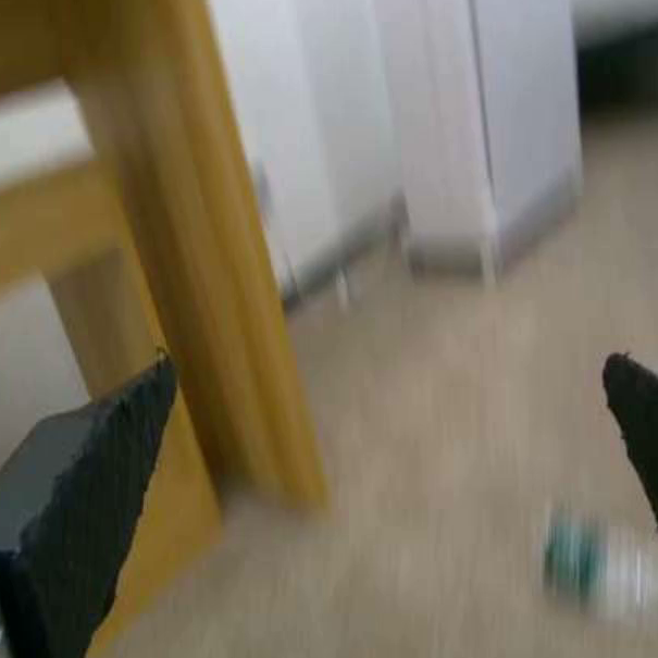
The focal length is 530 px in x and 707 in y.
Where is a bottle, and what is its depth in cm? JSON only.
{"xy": [597, 565], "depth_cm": 56.5}
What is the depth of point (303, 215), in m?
1.60
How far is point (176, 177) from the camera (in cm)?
71.0
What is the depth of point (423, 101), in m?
1.25
